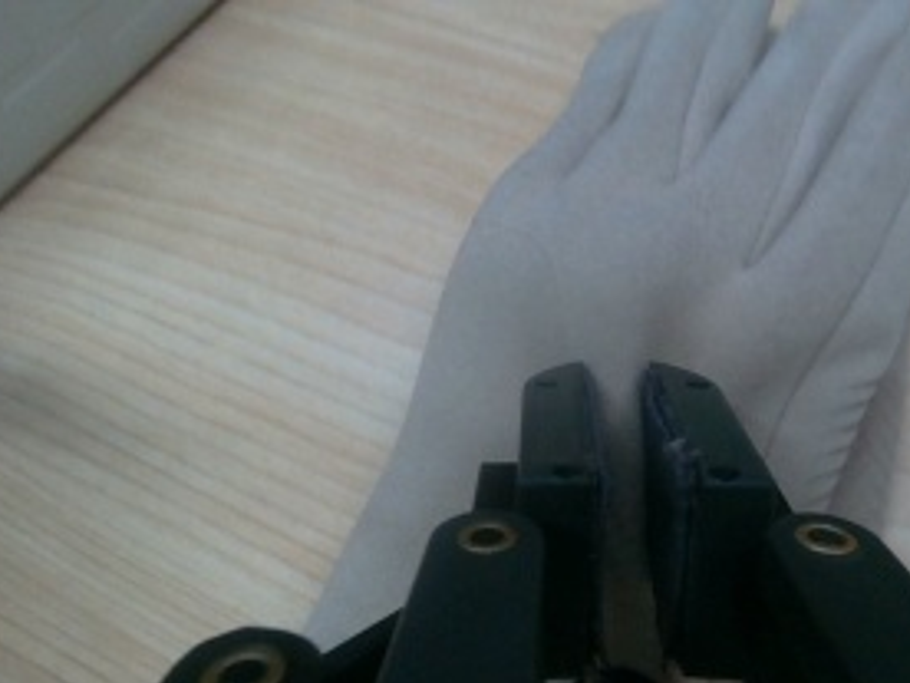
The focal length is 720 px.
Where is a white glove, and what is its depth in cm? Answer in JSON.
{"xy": [700, 239], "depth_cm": 10.2}
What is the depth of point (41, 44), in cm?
20.0
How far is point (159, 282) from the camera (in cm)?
18.7
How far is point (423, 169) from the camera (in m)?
0.195
